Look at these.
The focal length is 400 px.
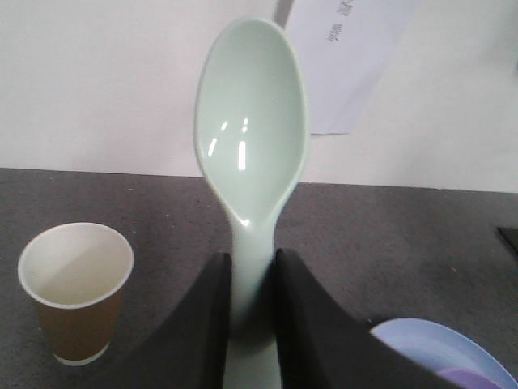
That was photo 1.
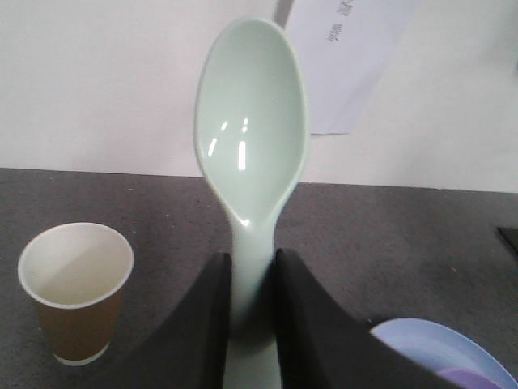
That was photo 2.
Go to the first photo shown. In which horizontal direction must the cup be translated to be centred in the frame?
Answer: Right
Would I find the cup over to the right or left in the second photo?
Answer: Left
